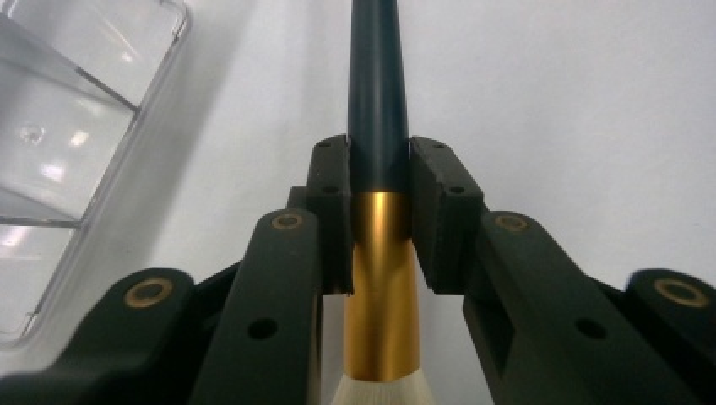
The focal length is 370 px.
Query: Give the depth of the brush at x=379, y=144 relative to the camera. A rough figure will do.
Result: 100 mm
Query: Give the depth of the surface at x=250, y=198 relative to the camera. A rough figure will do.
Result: 126 mm
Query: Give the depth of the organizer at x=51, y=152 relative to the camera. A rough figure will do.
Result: 121 mm
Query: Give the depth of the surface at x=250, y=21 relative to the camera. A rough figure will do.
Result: 133 mm
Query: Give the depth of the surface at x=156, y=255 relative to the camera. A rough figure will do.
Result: 121 mm
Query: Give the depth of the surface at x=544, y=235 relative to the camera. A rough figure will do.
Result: 72 mm
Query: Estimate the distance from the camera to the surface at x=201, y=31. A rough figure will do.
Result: 131 mm
